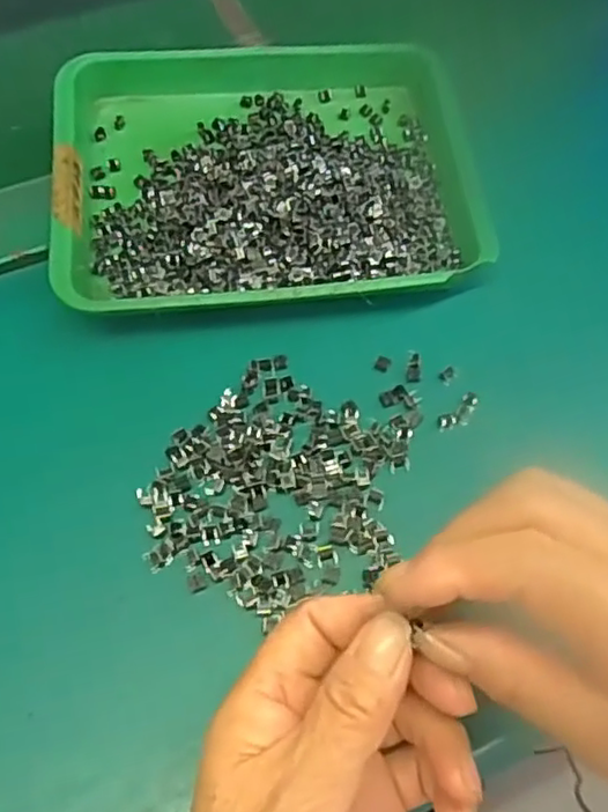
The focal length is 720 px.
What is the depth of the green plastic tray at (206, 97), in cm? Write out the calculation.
Endpoints: (50, 198), (476, 176)
Real size ~ 22.8 cm
Size in pixels = sqrt((476 - 50)**2 + (198 - 176)**2) = 427 px
Distance = focal length * real size / size in pixels = 720 * 22.8 / 427 = 38.4 cm
